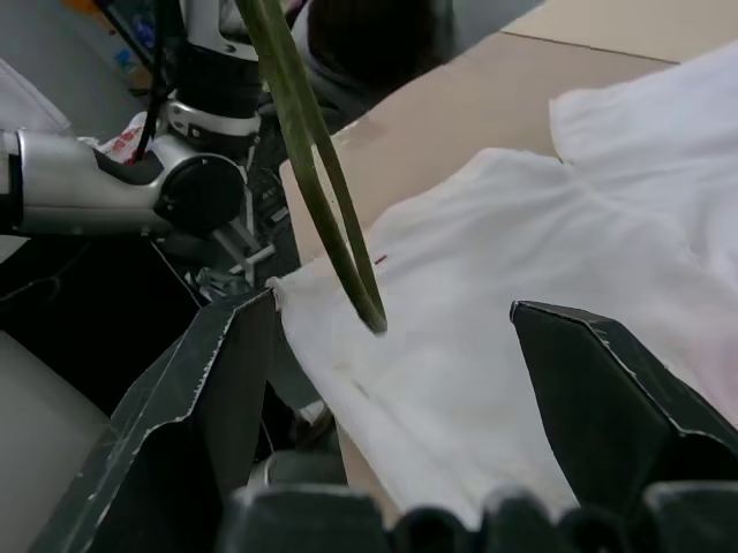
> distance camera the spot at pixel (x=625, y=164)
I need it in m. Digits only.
0.310
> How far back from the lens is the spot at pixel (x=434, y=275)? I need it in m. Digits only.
0.336
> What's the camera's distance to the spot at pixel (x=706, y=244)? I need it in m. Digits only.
0.234
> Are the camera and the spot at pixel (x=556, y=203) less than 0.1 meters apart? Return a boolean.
false
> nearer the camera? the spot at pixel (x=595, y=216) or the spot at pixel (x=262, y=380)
spot at pixel (x=262, y=380)
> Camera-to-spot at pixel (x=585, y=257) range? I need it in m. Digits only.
0.271
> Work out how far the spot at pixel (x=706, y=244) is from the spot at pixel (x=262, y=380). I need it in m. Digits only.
0.247
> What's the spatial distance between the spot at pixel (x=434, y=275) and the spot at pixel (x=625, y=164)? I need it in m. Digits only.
0.151
